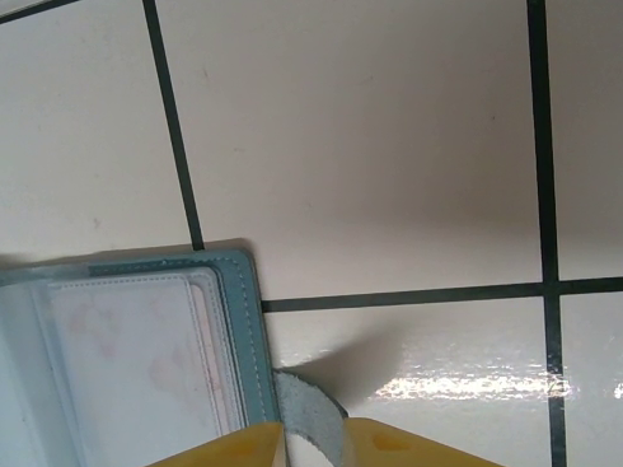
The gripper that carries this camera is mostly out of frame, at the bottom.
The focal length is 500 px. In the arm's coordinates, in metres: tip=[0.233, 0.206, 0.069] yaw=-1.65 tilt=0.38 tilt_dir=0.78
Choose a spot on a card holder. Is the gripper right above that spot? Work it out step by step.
Card holder: pixel (87, 384)
Spot straight below the gripper: (369, 335)
Offset right in the picture ≈ -0.096 m
Offset up in the picture ≈ -0.023 m
Picture right, in the arm's axes = (cos(yaw), sin(yaw)) = (cos(-1.65), sin(-1.65)) = (-0.079, -0.997)
Picture up, in the arm's axes = (-sin(yaw), cos(yaw)) = (0.997, -0.079)
Move = offset right * picture right + offset up * picture up = -0.096 * (-0.079, -0.997) + (-0.023) * (0.997, -0.079) = (-0.015, 0.098) m
Goal = tip + move = (0.233, 0.206) + (-0.015, 0.098) = (0.218, 0.304) m
Distance to move = sqrt((-0.015)^2 + 0.098^2) = 0.099 m
Lined up (within 0.02 m)? 0.099 >= 0.02, so no
